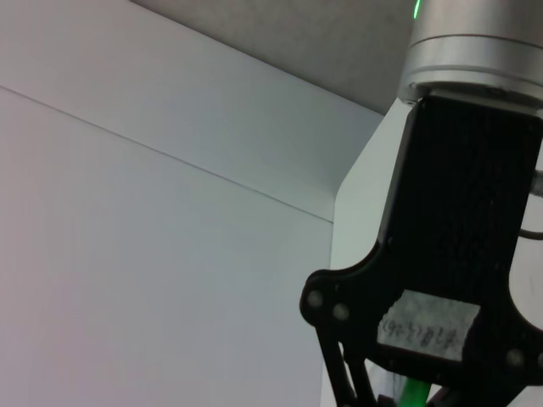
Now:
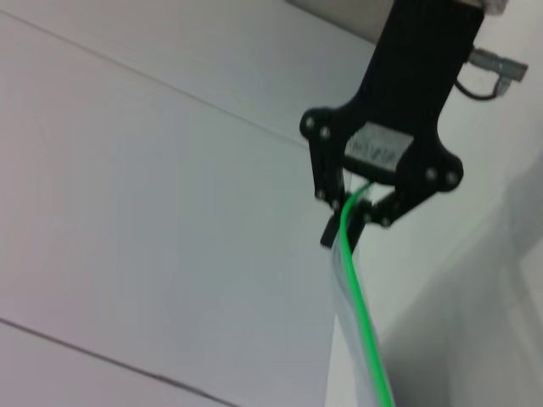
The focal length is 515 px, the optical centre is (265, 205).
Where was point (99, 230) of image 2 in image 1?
[73, 301]
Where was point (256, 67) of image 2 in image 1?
[233, 126]
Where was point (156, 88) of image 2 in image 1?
[132, 151]
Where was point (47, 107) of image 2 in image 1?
[19, 174]
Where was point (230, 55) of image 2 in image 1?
[206, 115]
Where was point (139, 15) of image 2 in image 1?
[115, 79]
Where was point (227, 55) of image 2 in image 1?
[204, 115]
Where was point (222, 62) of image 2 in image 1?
[199, 122]
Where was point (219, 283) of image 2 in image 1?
[200, 352]
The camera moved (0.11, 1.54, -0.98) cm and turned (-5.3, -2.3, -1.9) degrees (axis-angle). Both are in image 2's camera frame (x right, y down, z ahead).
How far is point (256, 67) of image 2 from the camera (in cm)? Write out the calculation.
Match in image 1: (233, 126)
Lens distortion: small
Corrected for the turn = (233, 126) rotated by (5.3, 2.3, 1.9) degrees = (257, 76)
Disparity in y = 76 - 67 = 9 px, too small to triangulate
Estimated depth ≈ 82.3 cm
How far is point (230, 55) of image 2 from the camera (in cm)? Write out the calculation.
Match in image 1: (206, 115)
Lens distortion: small
Corrected for the turn = (206, 115) rotated by (5.3, 2.3, 1.9) degrees = (230, 64)
Disparity in y = 64 - 55 = 9 px, too small to triangulate
Estimated depth ≈ 81.5 cm
